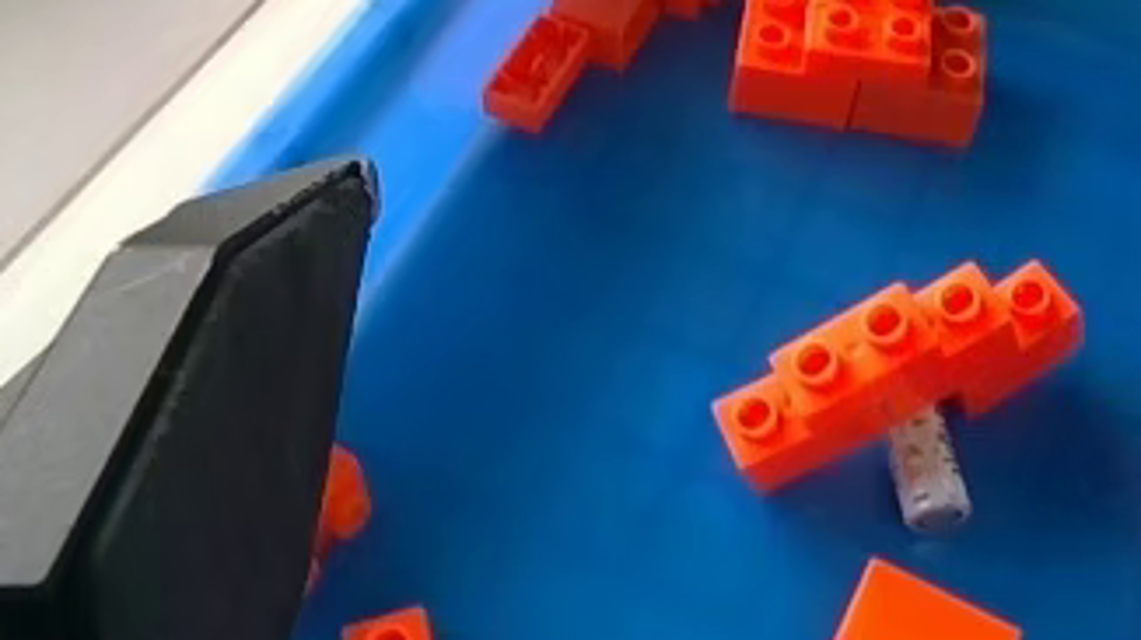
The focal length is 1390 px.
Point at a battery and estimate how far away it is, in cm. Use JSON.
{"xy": [925, 473], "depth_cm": 26.7}
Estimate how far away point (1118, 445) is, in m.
0.29
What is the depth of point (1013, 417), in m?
0.29
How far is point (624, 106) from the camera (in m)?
0.34
